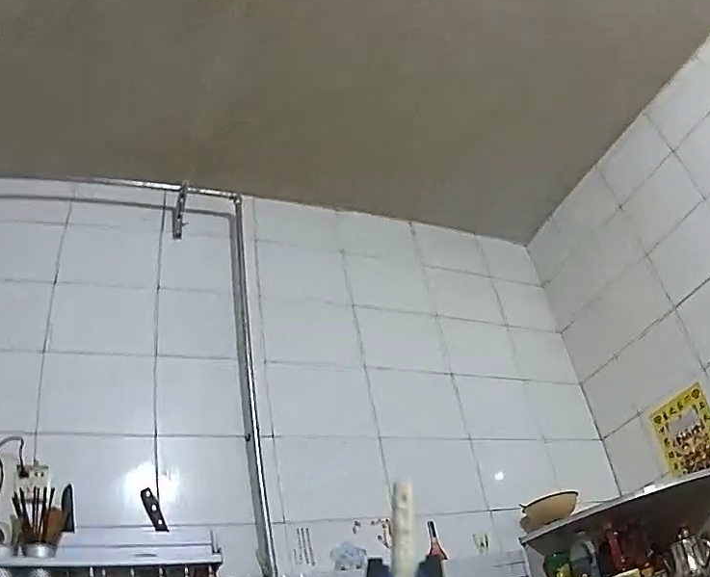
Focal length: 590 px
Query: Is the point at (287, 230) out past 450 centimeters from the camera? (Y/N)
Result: N
